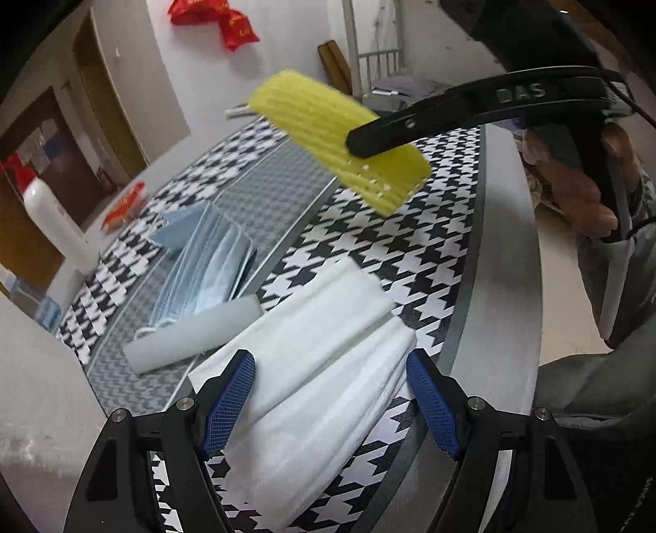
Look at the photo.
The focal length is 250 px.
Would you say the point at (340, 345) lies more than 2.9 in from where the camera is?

Yes.

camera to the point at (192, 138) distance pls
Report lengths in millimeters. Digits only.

381

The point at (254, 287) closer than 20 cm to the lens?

Yes.

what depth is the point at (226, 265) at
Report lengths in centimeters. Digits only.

15.4

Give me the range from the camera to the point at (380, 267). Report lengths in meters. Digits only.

0.158

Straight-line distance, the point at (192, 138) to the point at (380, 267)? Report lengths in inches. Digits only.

18.4

